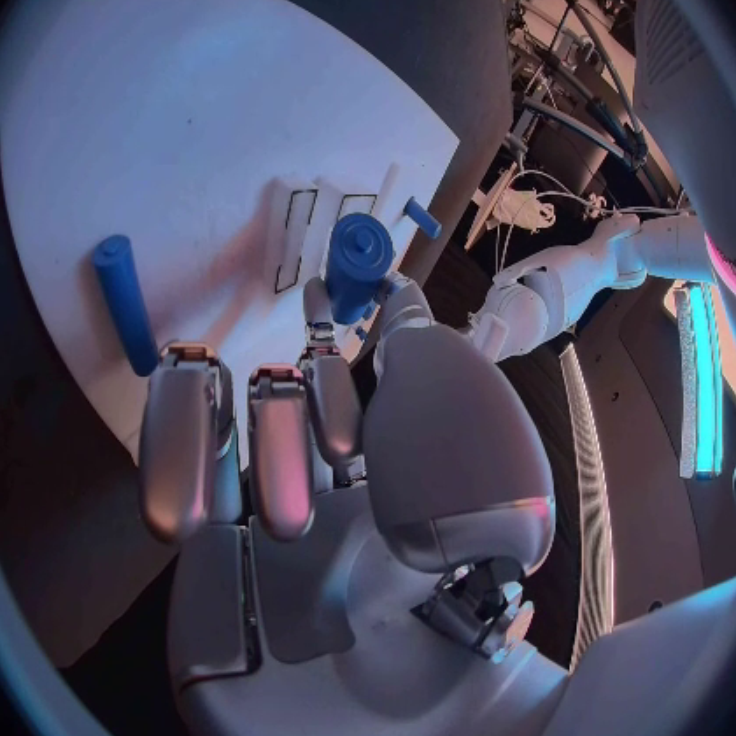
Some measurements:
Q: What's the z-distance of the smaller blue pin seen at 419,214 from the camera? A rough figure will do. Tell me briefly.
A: Somewhere near 218 mm.
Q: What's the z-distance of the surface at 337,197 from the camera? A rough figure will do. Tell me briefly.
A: Somewhere near 119 mm.
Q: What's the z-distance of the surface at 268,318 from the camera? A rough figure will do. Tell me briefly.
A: Somewhere near 162 mm.
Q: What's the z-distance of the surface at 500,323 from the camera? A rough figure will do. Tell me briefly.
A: Somewhere near 282 mm.
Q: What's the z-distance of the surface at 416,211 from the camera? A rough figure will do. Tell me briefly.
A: Somewhere near 219 mm.
